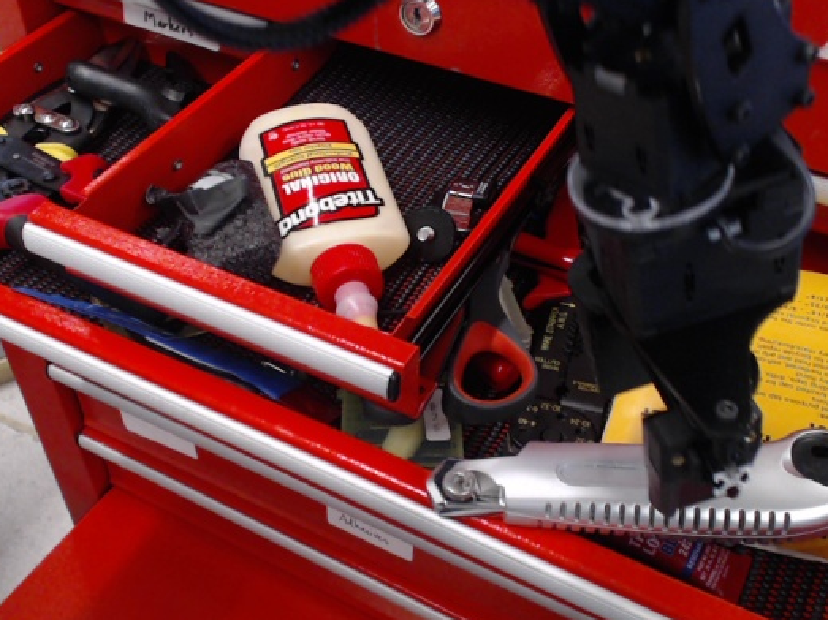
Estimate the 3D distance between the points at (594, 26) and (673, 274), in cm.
6.4
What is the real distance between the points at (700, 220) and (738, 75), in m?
0.037
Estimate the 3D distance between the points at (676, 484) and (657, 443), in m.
0.017
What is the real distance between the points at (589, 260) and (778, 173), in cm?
8.2
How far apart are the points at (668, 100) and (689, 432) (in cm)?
9.2
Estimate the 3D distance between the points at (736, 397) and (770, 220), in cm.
4.4
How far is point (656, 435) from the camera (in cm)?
25.8
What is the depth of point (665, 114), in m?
0.204
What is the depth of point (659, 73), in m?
0.203
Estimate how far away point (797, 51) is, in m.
0.210
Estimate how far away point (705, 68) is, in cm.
18.8
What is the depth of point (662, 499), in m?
0.281
